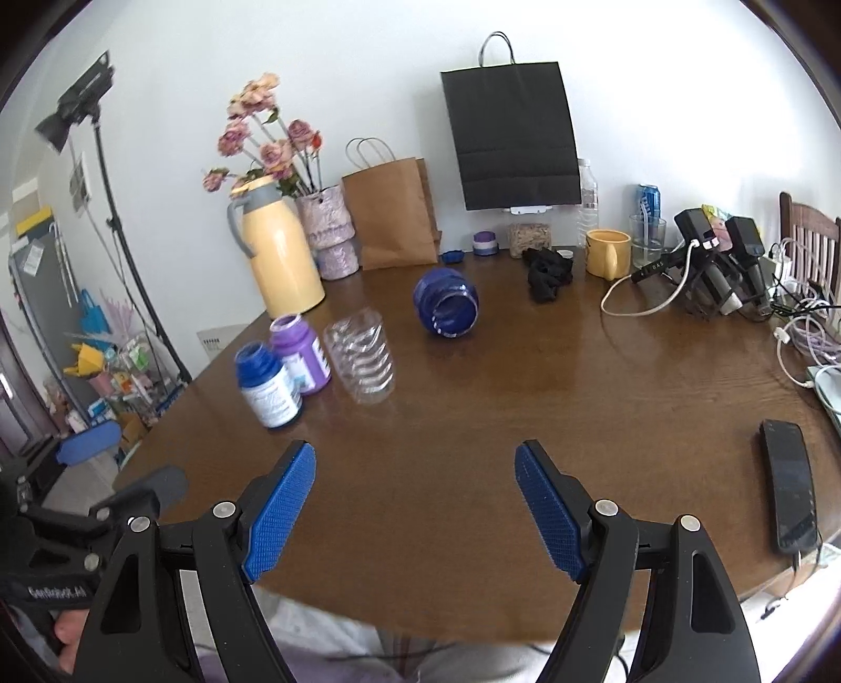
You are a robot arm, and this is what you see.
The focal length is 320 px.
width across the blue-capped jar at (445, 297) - 9 centimeters
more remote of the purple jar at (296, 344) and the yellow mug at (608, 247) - The yellow mug
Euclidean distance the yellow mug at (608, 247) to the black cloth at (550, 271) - 12 centimeters
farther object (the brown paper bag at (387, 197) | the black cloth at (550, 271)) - The brown paper bag
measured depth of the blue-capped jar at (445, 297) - 41 centimeters
